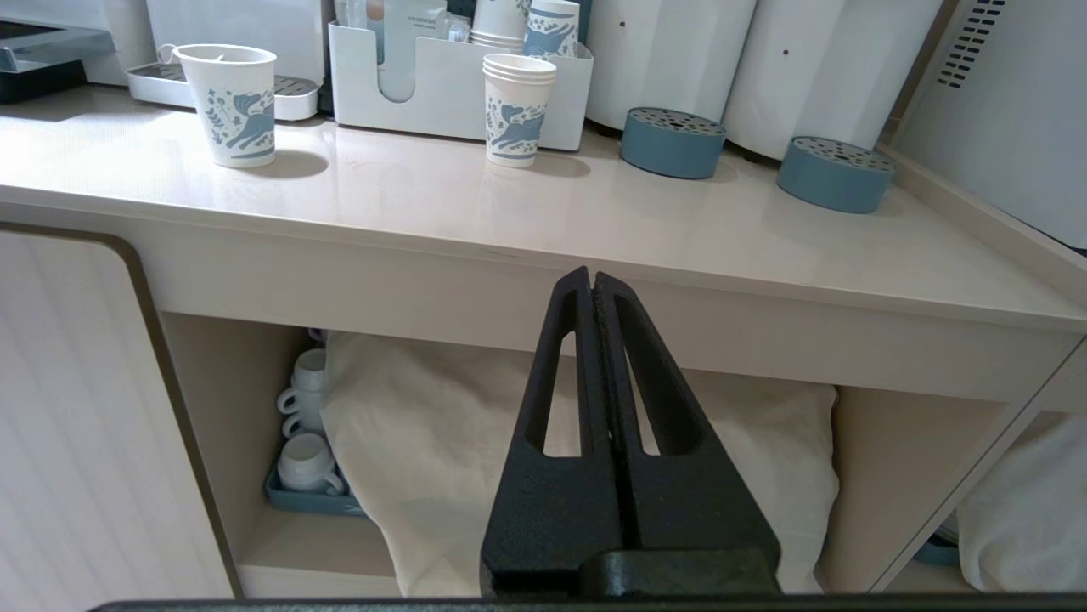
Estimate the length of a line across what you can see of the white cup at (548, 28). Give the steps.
Real span ≈ 5.4 cm
Edges: (526, 28), (577, 30)
Apparent span = √((577 − 526)² + (30 − 28)²) = 51 px
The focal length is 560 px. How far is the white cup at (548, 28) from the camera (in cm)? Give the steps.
Depth = focal length × real span / apparent span = 560 × 5.4 / 51 = 59.3 cm
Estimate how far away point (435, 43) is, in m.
0.583
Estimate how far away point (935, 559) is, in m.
0.830
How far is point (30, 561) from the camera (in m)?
0.648
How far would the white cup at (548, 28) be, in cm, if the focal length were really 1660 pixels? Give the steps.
Depth = focal length × real span / apparent span = 1660 × 5.4 / 51 = 175.8 cm
